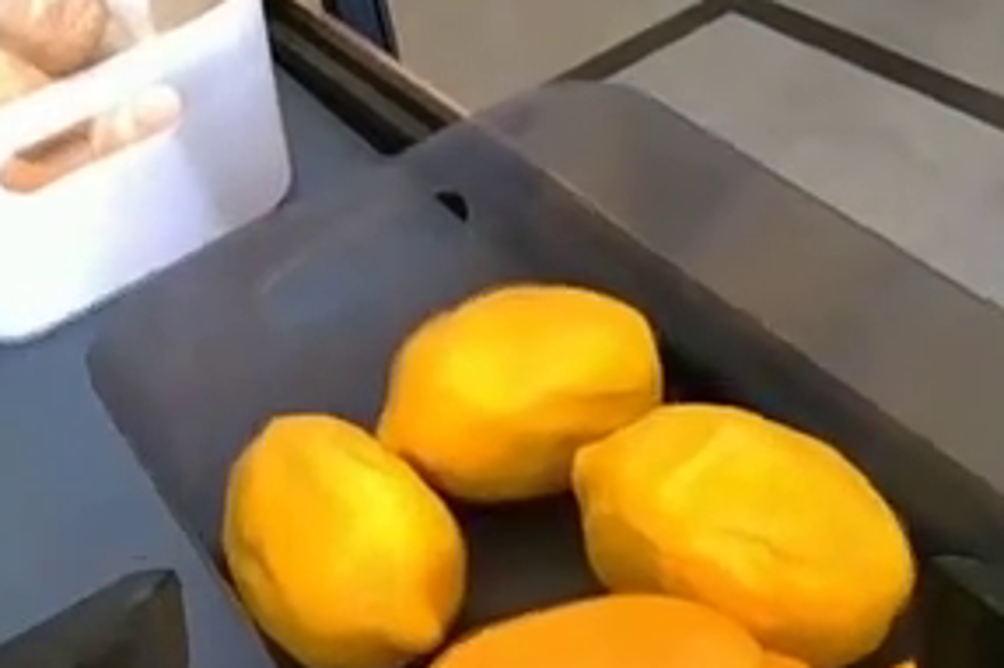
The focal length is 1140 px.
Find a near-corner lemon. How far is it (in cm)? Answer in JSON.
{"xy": [344, 550], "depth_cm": 23.7}
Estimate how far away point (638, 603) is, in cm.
21.6
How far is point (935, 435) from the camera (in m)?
0.229
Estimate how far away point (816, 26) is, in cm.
199.5
